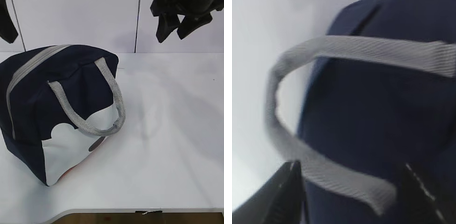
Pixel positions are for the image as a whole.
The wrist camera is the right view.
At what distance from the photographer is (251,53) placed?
1.140ft

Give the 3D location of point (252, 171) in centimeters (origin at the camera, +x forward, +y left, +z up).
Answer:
(34.9, 10.6, -6.8)

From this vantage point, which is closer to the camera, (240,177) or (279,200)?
(279,200)

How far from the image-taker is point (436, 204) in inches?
3.34

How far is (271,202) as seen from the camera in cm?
8.6

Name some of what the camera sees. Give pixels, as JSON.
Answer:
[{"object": "bag", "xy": [393, 120]}, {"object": "handle", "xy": [363, 52]}]

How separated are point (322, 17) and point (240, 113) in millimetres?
150

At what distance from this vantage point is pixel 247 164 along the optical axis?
1.142 feet

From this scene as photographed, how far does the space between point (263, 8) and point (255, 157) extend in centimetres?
17.2

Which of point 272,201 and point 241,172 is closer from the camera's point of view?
point 272,201

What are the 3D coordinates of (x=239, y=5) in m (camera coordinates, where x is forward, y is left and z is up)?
(0.344, 0.120, 0.122)

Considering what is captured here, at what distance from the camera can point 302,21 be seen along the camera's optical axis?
36.0cm

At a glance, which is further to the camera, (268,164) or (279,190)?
(268,164)

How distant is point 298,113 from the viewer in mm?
359

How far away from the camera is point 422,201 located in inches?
3.53

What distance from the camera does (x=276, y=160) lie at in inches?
13.97

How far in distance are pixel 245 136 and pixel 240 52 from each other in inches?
3.76

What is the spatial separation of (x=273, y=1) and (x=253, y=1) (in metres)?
0.023
